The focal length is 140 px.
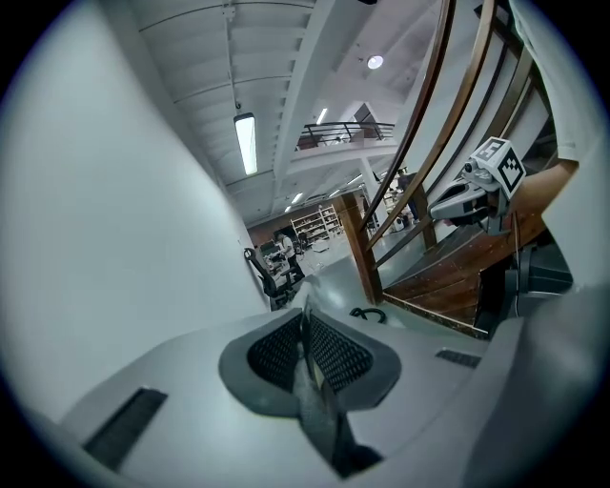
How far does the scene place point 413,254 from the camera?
7.429ft

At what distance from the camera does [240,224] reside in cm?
302.1

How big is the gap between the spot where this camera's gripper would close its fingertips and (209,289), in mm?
793

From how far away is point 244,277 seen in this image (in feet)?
5.002

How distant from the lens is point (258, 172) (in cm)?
286.8

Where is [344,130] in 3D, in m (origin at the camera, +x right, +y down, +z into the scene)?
(1.237, -3.435, 3.704)

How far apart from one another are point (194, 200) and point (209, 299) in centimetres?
71.8

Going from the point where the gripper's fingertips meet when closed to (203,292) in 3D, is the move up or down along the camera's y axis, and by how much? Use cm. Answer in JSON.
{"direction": "down", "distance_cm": 20.0}

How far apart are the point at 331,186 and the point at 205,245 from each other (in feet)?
17.900

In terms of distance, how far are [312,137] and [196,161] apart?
3.294 meters

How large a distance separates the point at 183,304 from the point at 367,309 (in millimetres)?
1618

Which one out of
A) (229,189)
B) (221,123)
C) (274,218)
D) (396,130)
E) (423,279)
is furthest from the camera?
(274,218)

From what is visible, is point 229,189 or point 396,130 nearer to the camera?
point 396,130

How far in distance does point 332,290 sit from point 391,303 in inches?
40.24

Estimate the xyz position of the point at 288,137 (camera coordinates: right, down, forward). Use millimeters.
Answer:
(-223, -1420, 1716)

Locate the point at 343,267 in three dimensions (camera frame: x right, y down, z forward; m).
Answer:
(0.851, 0.579, 3.035)

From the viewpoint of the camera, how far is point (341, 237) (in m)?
6.144

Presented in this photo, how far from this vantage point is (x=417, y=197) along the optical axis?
5.929 feet

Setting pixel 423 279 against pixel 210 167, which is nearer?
pixel 423 279

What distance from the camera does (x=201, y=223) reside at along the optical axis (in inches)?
35.07

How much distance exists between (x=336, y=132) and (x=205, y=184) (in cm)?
408.7

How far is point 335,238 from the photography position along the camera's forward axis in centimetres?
615.1

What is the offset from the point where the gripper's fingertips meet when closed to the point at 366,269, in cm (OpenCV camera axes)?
(62.5, 23.8, 127.4)

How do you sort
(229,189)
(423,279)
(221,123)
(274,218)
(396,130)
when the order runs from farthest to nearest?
(274,218) → (229,189) → (396,130) → (221,123) → (423,279)

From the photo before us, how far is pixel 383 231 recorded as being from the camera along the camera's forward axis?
1.059 m

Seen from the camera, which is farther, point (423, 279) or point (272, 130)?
point (272, 130)

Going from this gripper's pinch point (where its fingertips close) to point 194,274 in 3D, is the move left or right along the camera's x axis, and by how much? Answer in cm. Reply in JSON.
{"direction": "left", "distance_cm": 53.9}
